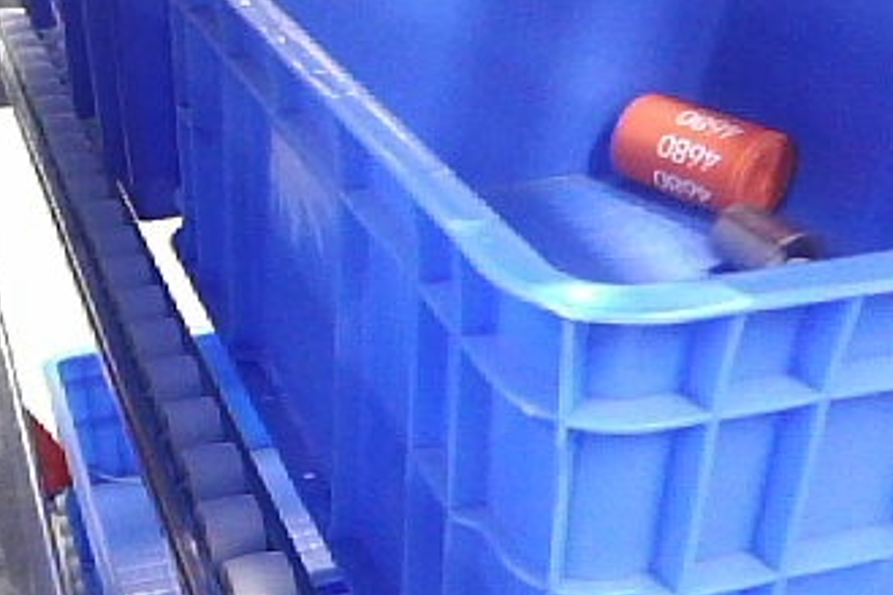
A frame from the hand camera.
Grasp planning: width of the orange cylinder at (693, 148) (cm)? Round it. Roughly 5 centimetres.
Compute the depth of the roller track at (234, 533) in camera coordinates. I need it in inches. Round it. About 19 inches.
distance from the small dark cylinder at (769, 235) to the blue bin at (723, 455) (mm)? Roughly 378 millimetres.
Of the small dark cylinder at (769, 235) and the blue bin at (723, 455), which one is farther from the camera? The farther one is the small dark cylinder.
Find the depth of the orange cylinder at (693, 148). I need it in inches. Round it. I'd estimate 26 inches.
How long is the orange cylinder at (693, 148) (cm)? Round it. 9 centimetres or so.
